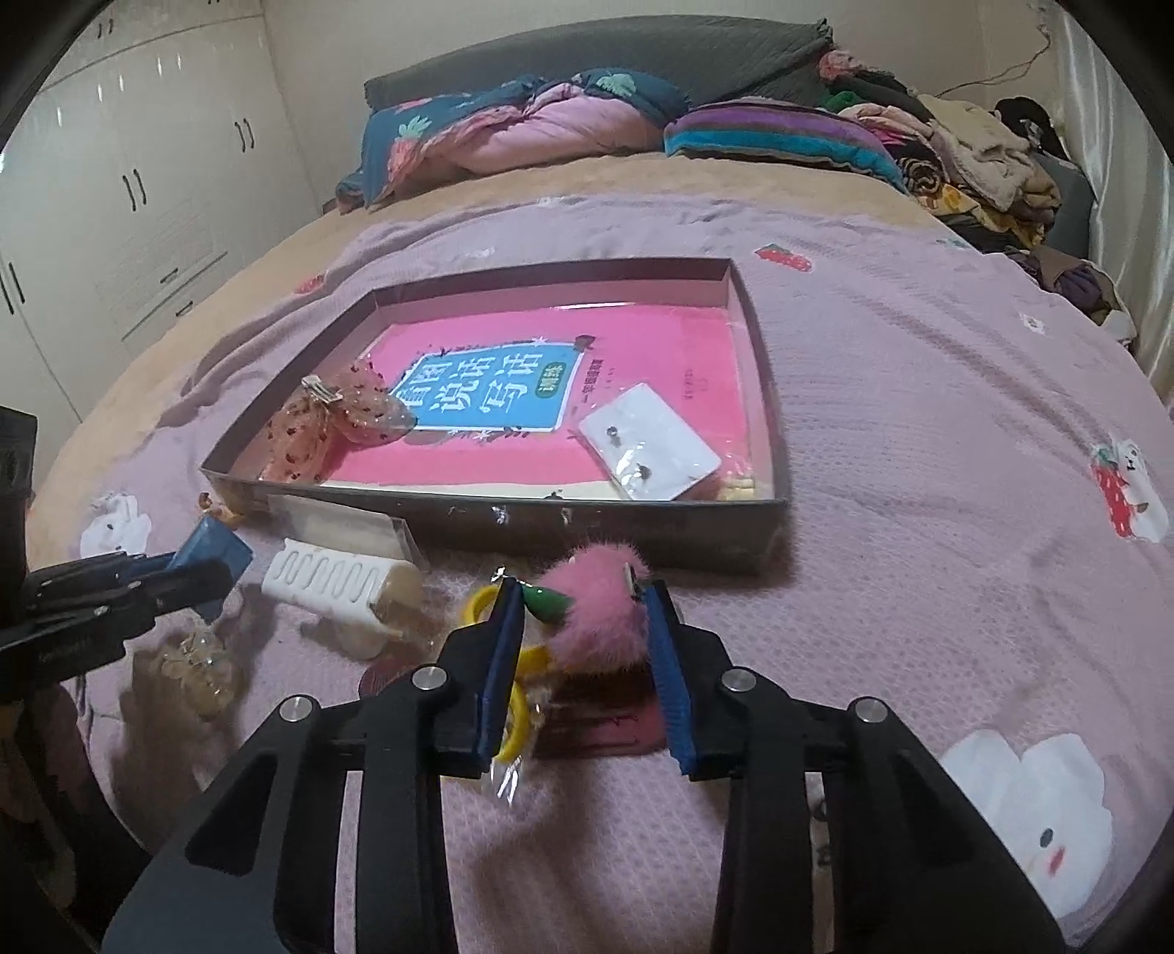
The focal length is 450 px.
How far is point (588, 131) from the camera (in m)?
0.963
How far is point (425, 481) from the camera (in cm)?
21.6
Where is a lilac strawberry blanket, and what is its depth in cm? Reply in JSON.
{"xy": [963, 574], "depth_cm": 13.2}
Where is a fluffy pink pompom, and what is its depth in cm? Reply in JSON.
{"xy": [605, 630], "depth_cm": 12.6}
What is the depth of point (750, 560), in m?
0.154
